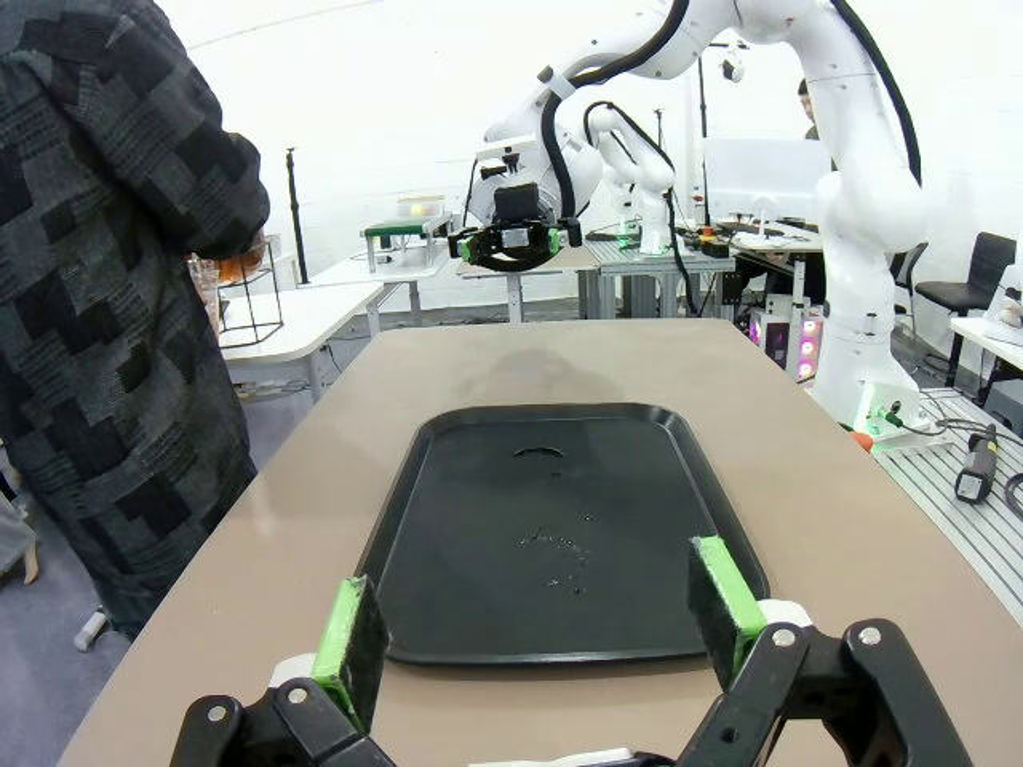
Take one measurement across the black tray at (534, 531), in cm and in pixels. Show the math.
Physical size ~ 26.7 cm
Opposite edges: (370, 540), (741, 527)
Apparent size = sqrt((741 - 370)**2 + (540 - 527)**2) = 371 px
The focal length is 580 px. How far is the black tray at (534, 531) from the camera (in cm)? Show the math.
Distance = focal length * physical size / apparent size = 580 * 26.7 / 371 = 41.7 cm
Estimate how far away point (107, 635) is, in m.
1.325
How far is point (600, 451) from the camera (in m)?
0.531
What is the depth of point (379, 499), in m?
0.477
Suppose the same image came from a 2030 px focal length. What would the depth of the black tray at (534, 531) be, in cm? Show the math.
Distance = focal length * physical size / apparent size = 2030 * 26.7 / 371 = 146.1 cm
